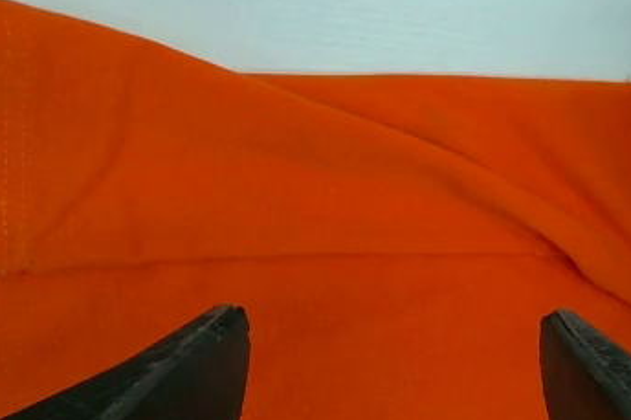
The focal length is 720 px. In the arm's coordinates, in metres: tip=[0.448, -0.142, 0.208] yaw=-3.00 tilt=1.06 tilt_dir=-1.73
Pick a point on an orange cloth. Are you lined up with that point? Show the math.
Orange cloth: pixel (395, 224)
Going straight down, the gripper lands at: (213, 310)
Gap right in the image ~ 0.088 m
Gap up in the image ~ 0.042 m
Image right, in the arm's axes = (cos(yaw), sin(yaw)) = (cos(-3.00), sin(-3.00)) = (-0.990, -0.141)
Image up, in the arm's axes = (-sin(yaw), cos(yaw)) = (0.141, -0.990)
Move = gap right * image right + gap up * image up = 0.088 * (-0.990, -0.141) + 0.042 * (0.141, -0.990) = (-0.081, -0.054) m
Target = tip + move = (0.448, -0.142) + (-0.081, -0.054) = (0.367, -0.196) m
Length of the move = sqrt((-0.081)**2 + (-0.054)**2) = 0.097 m
Lined up (within 0.02 m)? 0.097 >= 0.02, so no
